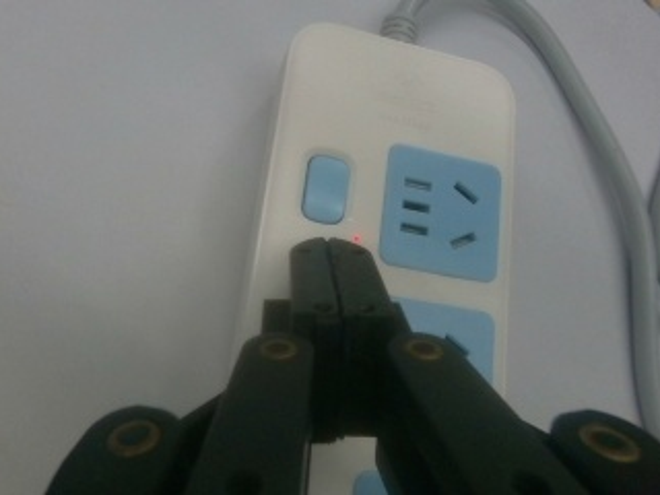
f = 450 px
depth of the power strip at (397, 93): 13.1 centimeters
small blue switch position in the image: (324, 188)
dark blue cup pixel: dark blue cup not visible
